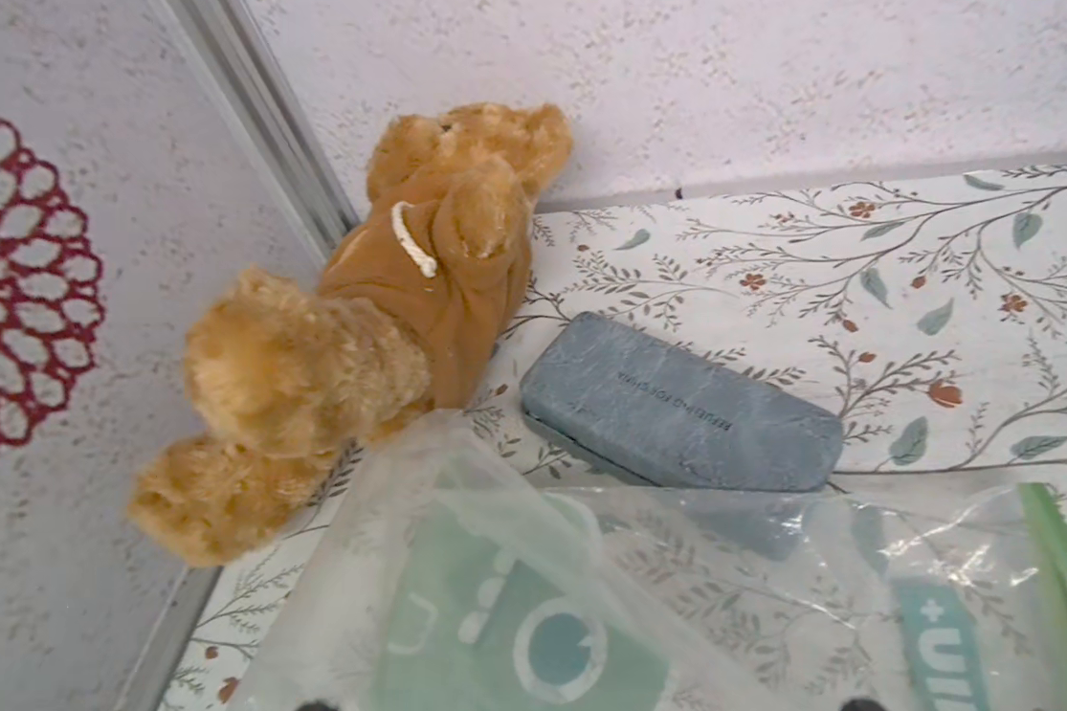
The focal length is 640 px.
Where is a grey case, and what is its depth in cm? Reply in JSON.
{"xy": [657, 413], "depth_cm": 32.2}
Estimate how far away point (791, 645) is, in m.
0.275
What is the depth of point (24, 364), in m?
0.337
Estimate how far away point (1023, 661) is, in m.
0.254
